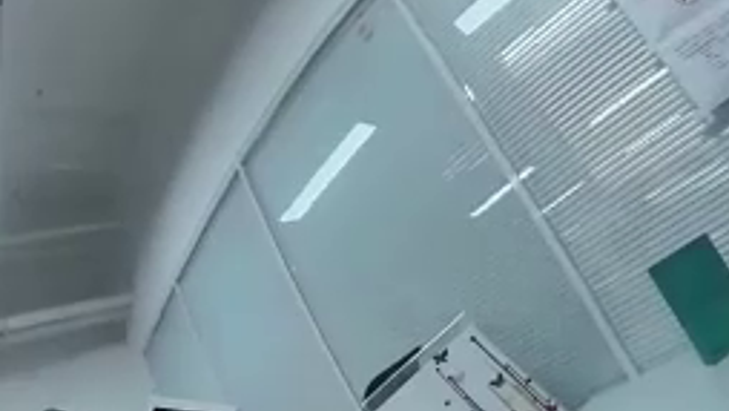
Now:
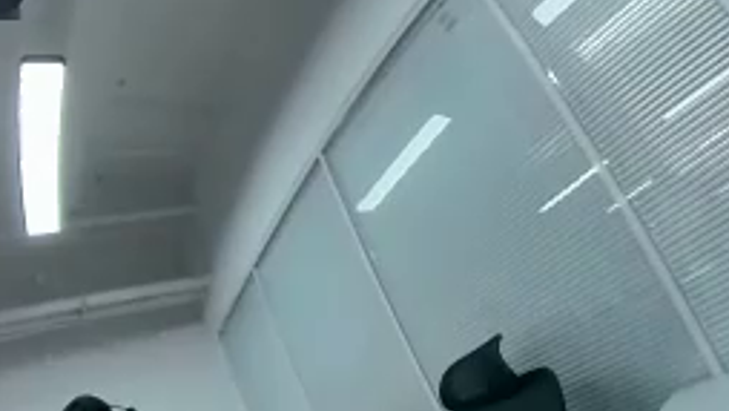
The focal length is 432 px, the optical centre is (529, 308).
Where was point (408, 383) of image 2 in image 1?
[335, 396]
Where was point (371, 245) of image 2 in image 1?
[292, 258]
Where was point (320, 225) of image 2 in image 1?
[240, 238]
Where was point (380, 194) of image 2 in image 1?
[304, 204]
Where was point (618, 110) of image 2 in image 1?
[531, 122]
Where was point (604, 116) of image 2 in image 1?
[517, 128]
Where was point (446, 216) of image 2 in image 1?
[365, 229]
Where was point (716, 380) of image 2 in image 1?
[631, 382]
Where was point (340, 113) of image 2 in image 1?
[259, 124]
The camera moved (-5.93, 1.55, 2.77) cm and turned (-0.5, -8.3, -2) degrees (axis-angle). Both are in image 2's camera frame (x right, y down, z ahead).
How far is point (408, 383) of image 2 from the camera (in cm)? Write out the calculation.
Match in image 1: (335, 396)
Lens distortion: too large to triangulate
Depth ≈ 190.6 cm
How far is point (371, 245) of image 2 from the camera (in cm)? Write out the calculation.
Match in image 1: (292, 258)
Lens distortion: too large to triangulate
Depth ≈ 188.4 cm
